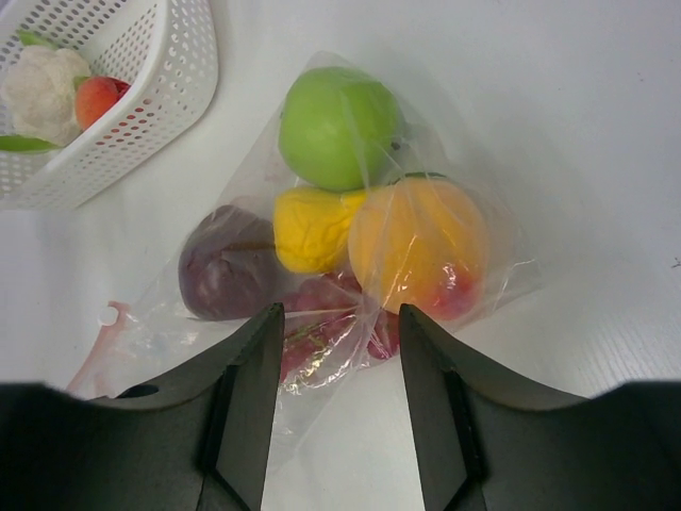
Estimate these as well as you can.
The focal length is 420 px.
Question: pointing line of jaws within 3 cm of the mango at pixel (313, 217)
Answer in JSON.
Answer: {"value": false}

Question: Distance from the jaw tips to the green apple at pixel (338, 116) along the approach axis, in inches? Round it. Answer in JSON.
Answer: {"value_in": 5}

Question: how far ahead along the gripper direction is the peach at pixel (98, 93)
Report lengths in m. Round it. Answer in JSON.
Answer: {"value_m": 0.30}

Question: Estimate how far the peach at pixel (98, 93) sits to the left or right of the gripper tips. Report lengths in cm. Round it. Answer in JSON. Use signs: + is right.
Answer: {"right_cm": -24}

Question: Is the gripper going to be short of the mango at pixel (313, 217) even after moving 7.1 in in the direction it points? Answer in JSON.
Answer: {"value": false}

